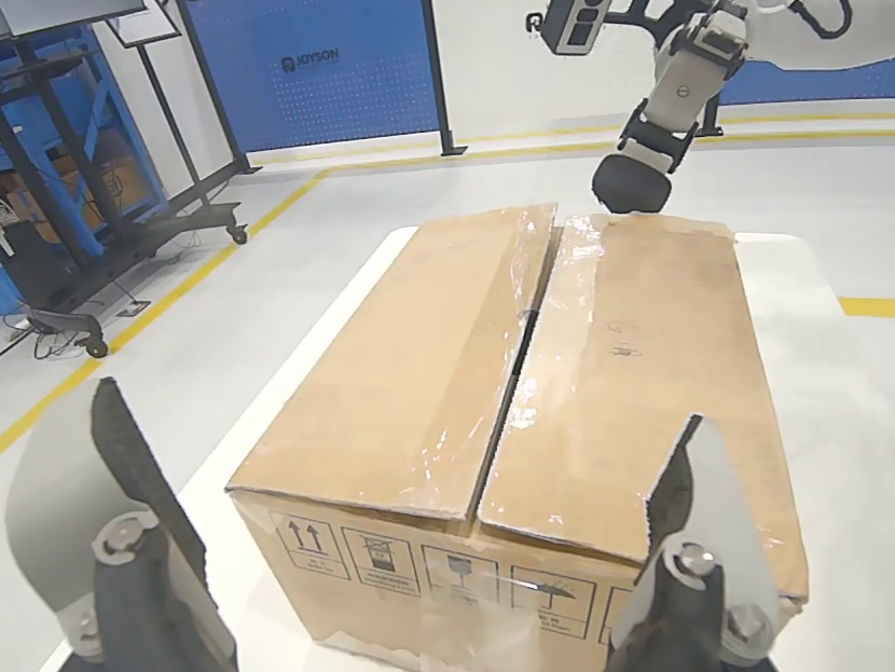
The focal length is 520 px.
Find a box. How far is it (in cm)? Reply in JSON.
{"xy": [445, 494], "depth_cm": 22.5}
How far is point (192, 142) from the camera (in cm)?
309.8
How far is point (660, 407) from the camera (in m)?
0.247
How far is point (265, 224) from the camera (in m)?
2.747
